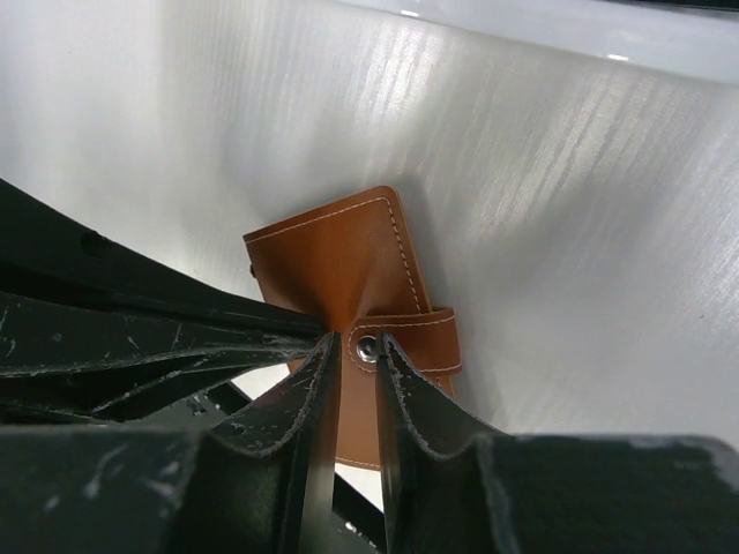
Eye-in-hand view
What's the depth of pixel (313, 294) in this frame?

Around 17.4 centimetres.

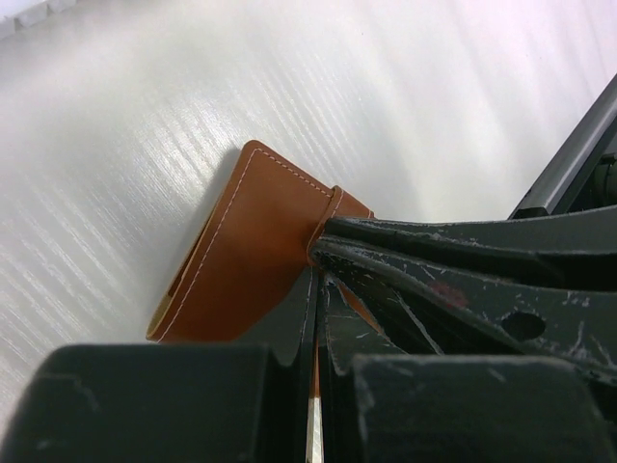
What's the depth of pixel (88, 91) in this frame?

Around 12.0 centimetres.

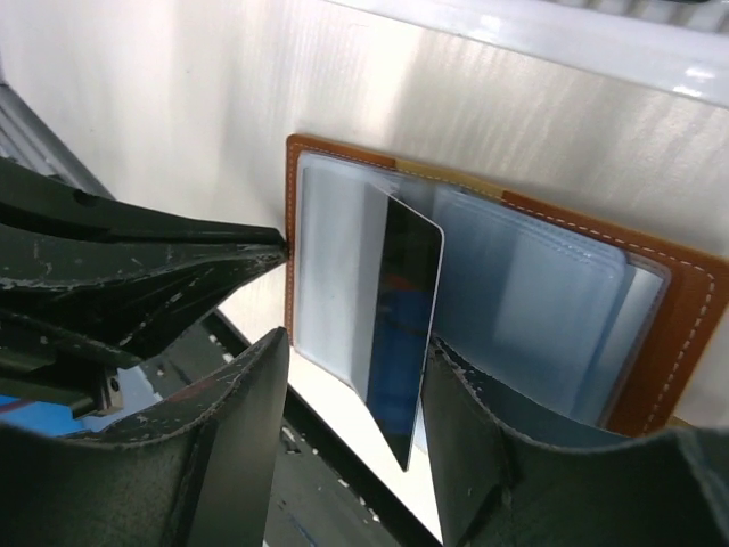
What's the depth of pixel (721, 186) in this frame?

Around 9.9 centimetres.

